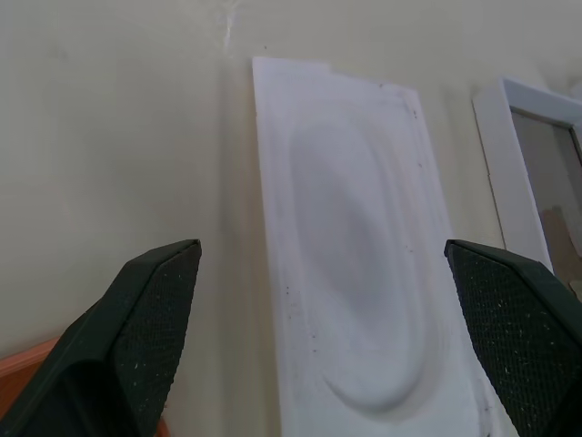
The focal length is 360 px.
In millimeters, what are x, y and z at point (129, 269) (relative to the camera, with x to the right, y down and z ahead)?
(-33, 10, 73)

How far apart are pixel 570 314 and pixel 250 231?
104 millimetres

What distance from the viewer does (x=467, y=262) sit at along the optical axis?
9.0 centimetres

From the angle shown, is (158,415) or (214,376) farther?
(214,376)

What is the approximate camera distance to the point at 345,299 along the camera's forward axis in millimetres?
148

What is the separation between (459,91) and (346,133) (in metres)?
0.10

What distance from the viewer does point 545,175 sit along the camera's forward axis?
23.4cm

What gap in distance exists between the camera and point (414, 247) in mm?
172

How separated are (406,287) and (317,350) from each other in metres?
0.05

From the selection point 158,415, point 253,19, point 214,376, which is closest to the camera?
point 158,415

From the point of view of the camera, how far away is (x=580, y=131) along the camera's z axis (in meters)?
0.26

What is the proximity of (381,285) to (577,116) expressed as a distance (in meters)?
0.23

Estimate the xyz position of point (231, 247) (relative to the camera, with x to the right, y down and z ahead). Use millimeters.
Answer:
(-23, 10, 137)

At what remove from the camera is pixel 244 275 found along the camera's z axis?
0.13 metres

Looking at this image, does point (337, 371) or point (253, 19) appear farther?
point (253, 19)

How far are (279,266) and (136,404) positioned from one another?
8.4 centimetres

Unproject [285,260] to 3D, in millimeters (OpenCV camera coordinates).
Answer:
(-2, 16, 143)

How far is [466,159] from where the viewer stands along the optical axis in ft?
0.69

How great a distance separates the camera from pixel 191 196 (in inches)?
5.50

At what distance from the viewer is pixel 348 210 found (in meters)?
0.16

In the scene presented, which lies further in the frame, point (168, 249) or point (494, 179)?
point (494, 179)

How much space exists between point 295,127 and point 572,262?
186 millimetres

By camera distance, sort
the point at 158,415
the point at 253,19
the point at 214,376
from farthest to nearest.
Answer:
the point at 253,19 > the point at 214,376 > the point at 158,415
